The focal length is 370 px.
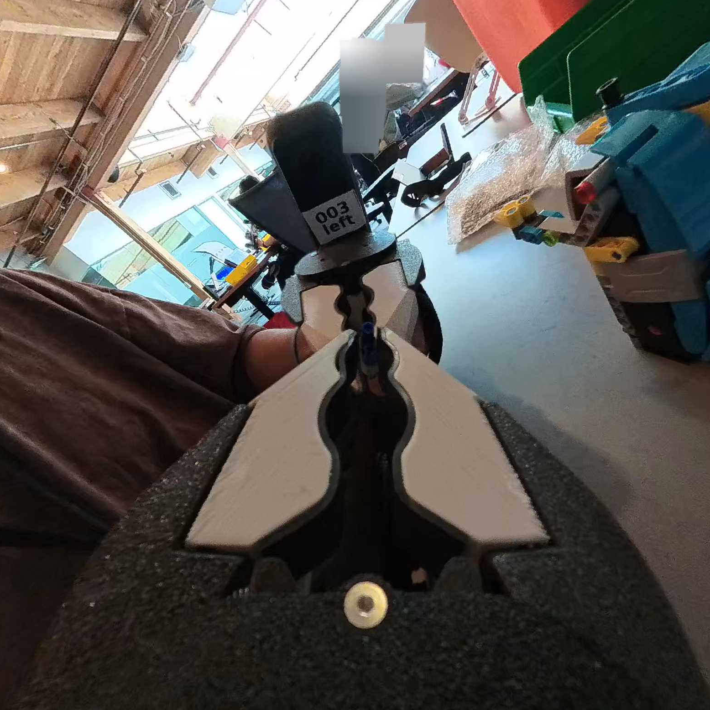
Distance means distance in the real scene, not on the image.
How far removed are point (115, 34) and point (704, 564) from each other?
5.90m

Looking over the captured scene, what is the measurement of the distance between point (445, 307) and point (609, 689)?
37.2cm

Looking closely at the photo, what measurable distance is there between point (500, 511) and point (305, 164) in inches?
8.92

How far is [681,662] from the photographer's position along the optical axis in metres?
0.05

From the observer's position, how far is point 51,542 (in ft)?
0.90

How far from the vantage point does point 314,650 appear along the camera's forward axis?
4.6 cm

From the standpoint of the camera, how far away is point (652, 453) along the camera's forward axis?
0.520 feet

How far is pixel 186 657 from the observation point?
4.6cm

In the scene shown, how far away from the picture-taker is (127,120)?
16.966ft

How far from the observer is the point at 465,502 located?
2.68 inches

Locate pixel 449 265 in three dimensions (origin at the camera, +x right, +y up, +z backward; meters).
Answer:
(0.121, 0.113, -0.465)

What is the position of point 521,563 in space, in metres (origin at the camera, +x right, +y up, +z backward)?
(0.027, -0.034, -0.058)

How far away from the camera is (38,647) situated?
238 millimetres

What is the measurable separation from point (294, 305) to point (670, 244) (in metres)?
0.18

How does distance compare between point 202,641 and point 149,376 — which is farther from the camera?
point 149,376

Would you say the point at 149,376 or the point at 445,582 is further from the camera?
the point at 149,376

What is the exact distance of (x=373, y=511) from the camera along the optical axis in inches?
9.34

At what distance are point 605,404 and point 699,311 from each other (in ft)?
0.20

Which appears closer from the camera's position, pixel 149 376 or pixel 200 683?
pixel 200 683

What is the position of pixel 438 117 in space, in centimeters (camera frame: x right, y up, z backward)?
(65.4, 182.0, -288.4)

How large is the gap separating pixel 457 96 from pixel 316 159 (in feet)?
10.26
